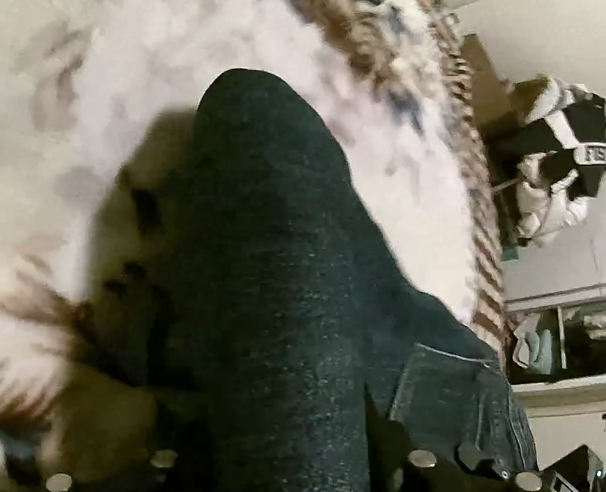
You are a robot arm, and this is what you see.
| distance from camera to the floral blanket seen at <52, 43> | 110 millimeters |
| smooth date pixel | No smooth date visible |
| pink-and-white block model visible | False |
